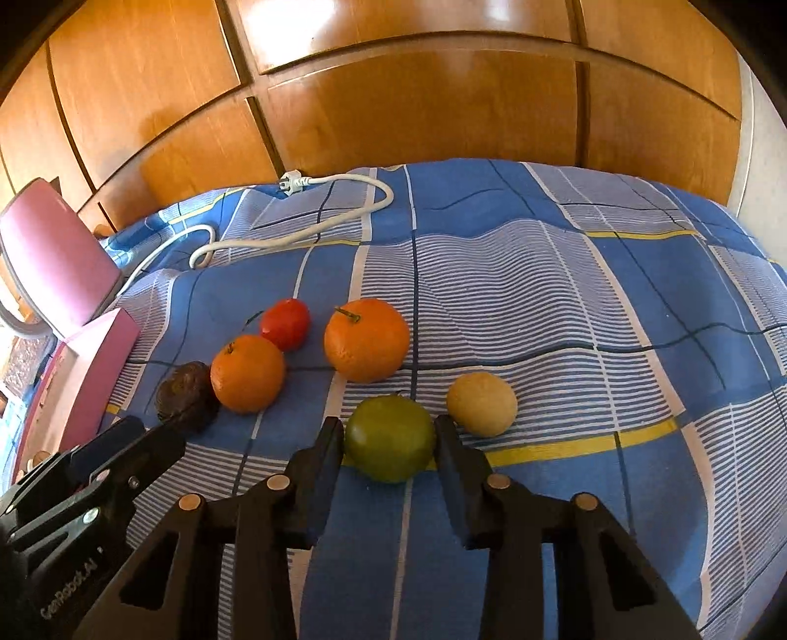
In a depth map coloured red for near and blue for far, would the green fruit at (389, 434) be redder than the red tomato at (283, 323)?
Yes
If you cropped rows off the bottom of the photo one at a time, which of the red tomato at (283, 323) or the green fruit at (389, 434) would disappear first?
The green fruit
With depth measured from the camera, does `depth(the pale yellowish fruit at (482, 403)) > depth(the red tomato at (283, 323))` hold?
No
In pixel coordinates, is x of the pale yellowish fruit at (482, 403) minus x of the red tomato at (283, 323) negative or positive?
Positive
